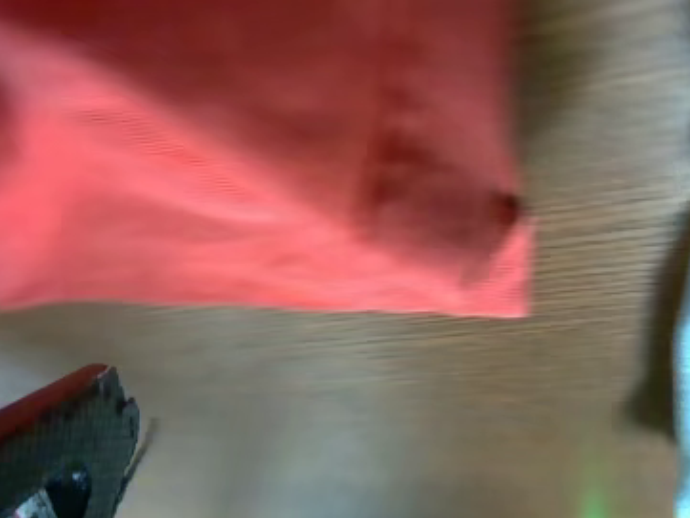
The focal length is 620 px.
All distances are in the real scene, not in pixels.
What's the length of the vector from the point at (6, 102) to the point at (190, 205)? Reply in plain English. Roughly 3.7 centimeters in a straight line.
What's the distance to the point at (6, 102) from the camera position? Reply in plain English. Its depth is about 12.4 centimeters.
Of the point at (109, 178) and the point at (534, 398), which lies nearer to the camera? Reply in plain English. That would be the point at (109, 178).
Estimate the distance from the camera to the point at (220, 243). Reply in plain English. Somewhere near 14.1 centimeters.
Camera-to-point at (44, 438) range? Reply in plain English. Close to 8.3 centimeters.
whether the point at (553, 413) is farther from the viewer than the point at (190, 205) Yes
